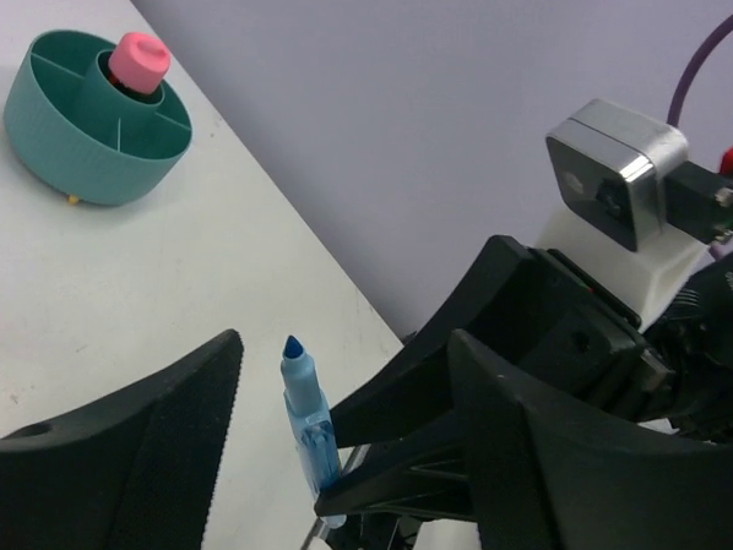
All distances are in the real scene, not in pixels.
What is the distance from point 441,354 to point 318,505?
75 millimetres

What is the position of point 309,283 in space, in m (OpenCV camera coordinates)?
(-0.080, 0.012, 0.671)

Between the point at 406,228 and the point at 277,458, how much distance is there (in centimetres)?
39.2

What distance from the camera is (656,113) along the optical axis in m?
0.565

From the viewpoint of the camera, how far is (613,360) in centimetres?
15.5

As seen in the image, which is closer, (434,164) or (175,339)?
(175,339)

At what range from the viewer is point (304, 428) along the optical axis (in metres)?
0.158

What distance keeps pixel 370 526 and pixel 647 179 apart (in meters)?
0.487

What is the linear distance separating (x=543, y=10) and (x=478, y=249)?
0.313 m

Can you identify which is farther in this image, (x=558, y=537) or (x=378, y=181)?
(x=378, y=181)

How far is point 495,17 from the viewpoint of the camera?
0.586 m

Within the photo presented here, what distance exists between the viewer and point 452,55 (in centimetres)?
62.0

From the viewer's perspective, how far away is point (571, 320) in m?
0.163

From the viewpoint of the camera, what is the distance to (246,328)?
1.780ft

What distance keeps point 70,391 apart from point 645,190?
1.350ft

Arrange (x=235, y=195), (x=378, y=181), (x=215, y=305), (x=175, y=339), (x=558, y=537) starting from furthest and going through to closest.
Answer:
(x=378, y=181), (x=235, y=195), (x=215, y=305), (x=175, y=339), (x=558, y=537)

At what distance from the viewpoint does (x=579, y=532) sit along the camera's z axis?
2.58 inches

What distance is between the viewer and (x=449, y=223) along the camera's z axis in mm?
710

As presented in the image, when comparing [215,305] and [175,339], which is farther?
[215,305]

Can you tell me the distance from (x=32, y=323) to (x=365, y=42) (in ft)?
1.708

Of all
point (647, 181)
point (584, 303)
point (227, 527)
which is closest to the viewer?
point (647, 181)

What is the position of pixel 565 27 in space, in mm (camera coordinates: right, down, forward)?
(235, -291, 564)

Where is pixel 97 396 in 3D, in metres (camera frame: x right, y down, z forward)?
(-0.222, 0.100, 0.388)
